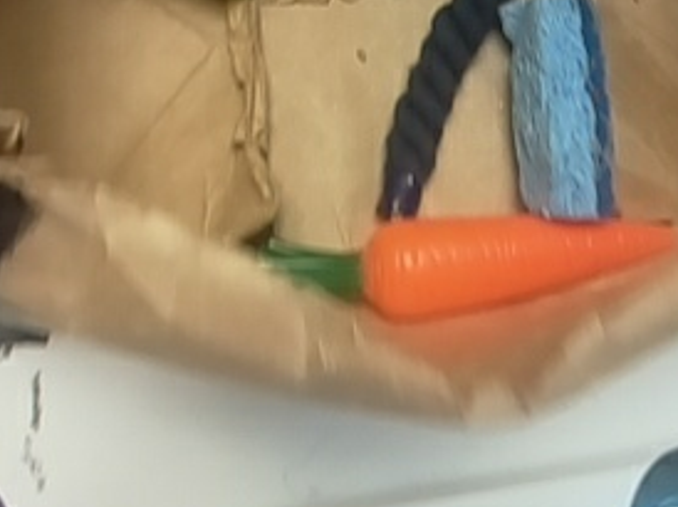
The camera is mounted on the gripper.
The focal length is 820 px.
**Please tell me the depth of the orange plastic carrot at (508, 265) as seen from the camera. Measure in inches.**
From the viewpoint of this photo, the orange plastic carrot at (508, 265) is 9.3 in away.

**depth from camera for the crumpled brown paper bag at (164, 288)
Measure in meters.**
The crumpled brown paper bag at (164, 288) is at a depth of 0.137 m.

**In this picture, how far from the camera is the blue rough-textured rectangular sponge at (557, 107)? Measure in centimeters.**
The depth of the blue rough-textured rectangular sponge at (557, 107) is 23.7 cm.

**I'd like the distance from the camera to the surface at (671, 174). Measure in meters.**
From the viewpoint of this photo, the surface at (671, 174) is 0.261 m away.

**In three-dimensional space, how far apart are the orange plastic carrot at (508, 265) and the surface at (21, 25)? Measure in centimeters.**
Taking depth into account, the orange plastic carrot at (508, 265) and the surface at (21, 25) are 17.2 cm apart.

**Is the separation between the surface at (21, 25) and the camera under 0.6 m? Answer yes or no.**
Yes

